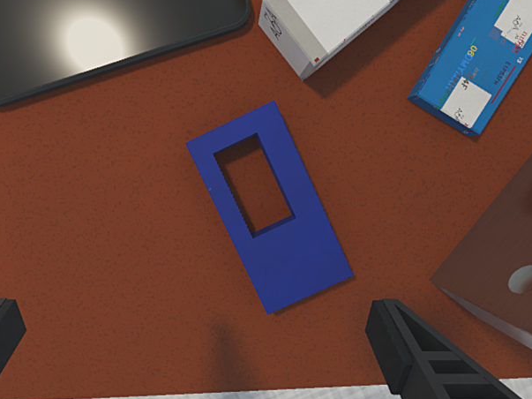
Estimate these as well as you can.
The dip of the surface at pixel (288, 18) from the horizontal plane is 0°.
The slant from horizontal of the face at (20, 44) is 0°.
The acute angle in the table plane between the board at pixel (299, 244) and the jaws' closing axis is 64°.
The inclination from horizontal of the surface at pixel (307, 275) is 0°.
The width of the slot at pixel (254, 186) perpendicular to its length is 2.4 cm.
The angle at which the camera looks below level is 83°.
